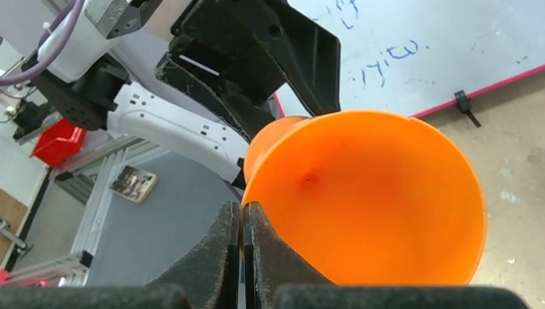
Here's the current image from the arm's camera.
What's the depth to the point at x=280, y=81?
[A] 14 inches [B] 7 inches [C] 26 inches [D] 4 inches
Answer:
A
How long would a straight line from the point at x=70, y=160 to the point at x=430, y=92 be?
[A] 71 inches [B] 113 inches [C] 44 inches [D] 181 inches
Answer:
C
the point at x=210, y=270 further from lens than the point at x=335, y=10
[A] No [B] Yes
Answer:
A
Distance from camera: which is greater, the point at x=227, y=267 or the point at x=167, y=123?
[A] the point at x=227, y=267 [B] the point at x=167, y=123
Answer:
B
Camera distance of the point at x=70, y=160?
[A] 53 inches [B] 107 inches
Answer:
A
